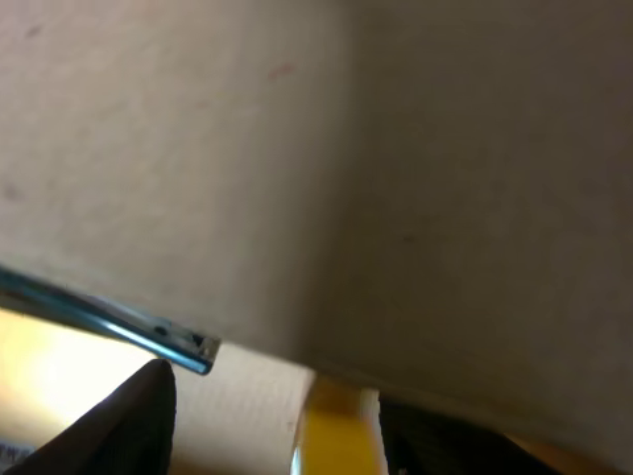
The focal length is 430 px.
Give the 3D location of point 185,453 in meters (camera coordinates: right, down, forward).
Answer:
(-0.047, 0.077, 0.149)

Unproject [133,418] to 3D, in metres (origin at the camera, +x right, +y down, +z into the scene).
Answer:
(-0.030, 0.029, 0.067)

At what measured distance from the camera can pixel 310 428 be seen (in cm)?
14.6

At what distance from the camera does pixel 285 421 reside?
0.150 meters

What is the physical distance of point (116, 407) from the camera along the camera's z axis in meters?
0.067

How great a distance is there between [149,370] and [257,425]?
3.17 inches

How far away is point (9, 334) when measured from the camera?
5.62 inches

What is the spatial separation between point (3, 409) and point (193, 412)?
0.232 feet

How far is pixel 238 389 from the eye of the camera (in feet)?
0.484

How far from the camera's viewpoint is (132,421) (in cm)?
6.6

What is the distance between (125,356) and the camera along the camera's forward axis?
0.145m

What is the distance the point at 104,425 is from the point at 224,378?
0.290ft

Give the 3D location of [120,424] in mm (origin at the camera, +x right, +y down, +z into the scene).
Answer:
(-30, 28, 62)

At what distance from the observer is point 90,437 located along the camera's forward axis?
0.189 ft

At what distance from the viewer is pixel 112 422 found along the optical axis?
0.061 metres
